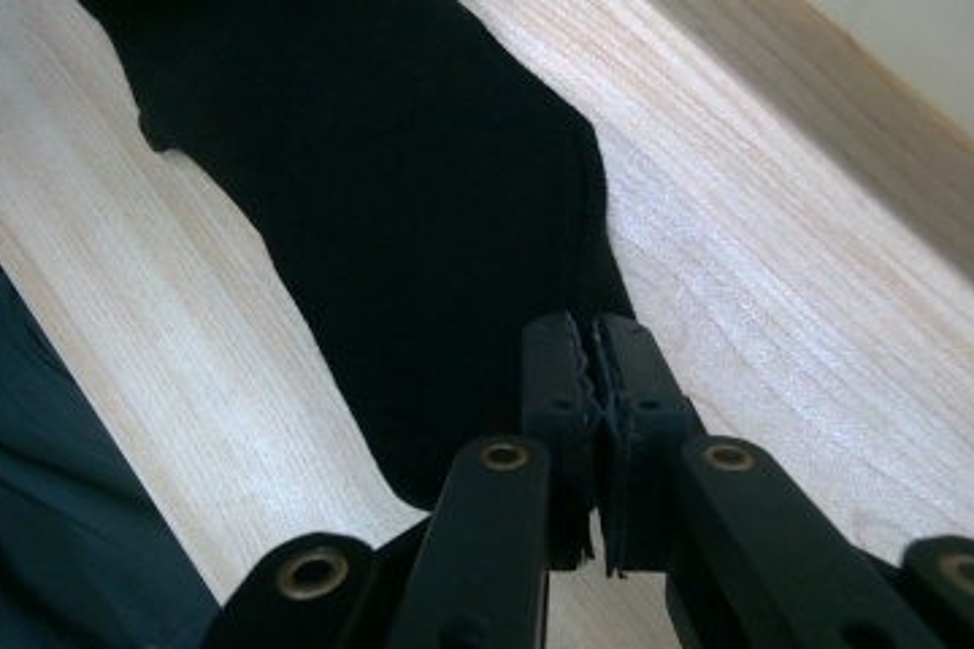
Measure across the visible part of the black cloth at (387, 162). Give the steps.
True size ≈ 8.2 cm
Endpoints: (269, 245), (521, 68)
Size in pixels = √((521 - 269)² + (245 - 68)²) = 308 px
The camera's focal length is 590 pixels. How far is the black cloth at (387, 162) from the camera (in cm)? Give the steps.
Distance = focal length · true size / size in pixels = 590 · 8.2 / 308 = 15.7 cm
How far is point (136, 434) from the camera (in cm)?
16.1
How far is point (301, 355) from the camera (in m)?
0.15
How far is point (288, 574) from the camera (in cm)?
5.4
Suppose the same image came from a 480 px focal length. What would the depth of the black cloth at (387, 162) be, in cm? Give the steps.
Distance = focal length · true size / size in pixels = 480 · 8.2 / 308 = 12.8 cm
